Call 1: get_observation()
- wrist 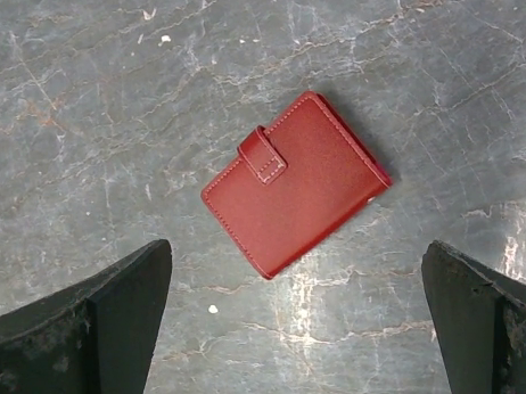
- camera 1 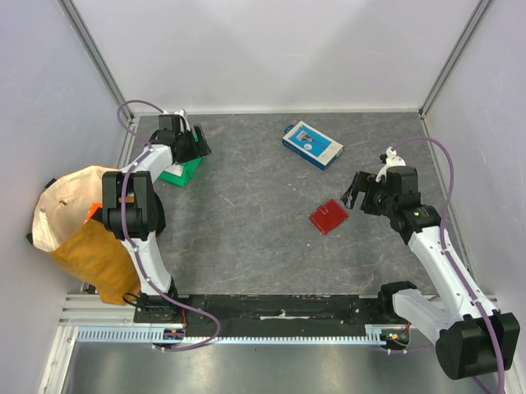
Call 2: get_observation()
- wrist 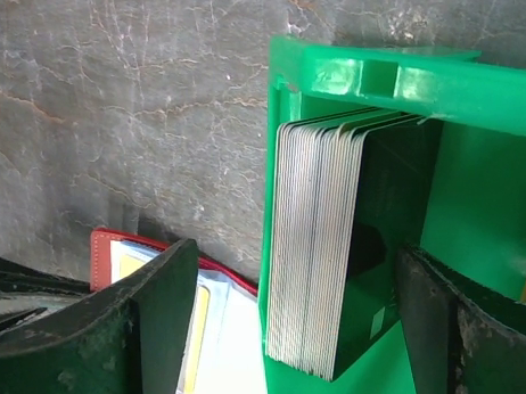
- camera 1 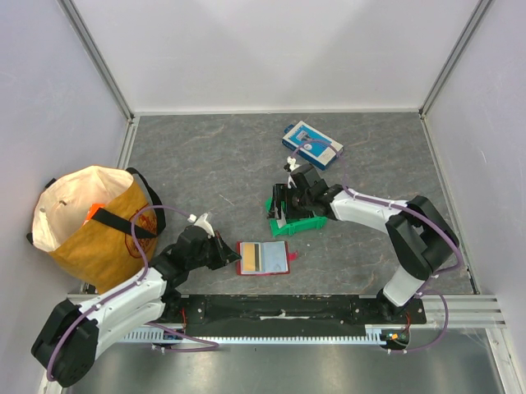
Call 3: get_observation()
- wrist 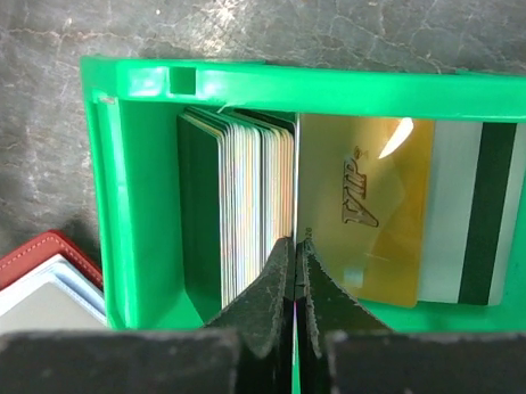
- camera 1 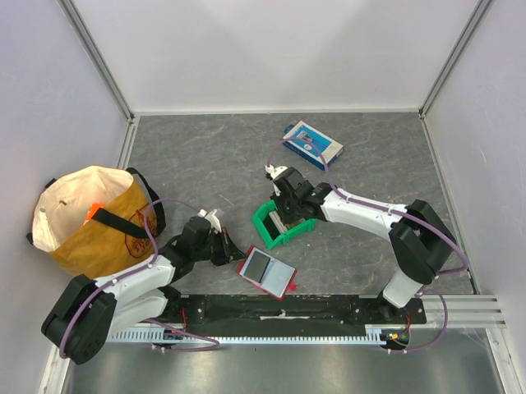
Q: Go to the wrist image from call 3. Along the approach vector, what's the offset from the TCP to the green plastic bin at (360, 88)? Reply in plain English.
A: About 0.010 m, forward only.
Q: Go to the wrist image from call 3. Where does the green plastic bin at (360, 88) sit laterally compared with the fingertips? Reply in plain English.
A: Roughly 0.017 m to the right.
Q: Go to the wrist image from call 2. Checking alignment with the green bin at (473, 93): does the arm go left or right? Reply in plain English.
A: Confirmed: right.
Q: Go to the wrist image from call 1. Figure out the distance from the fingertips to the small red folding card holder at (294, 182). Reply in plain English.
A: The gap is 0.133 m.
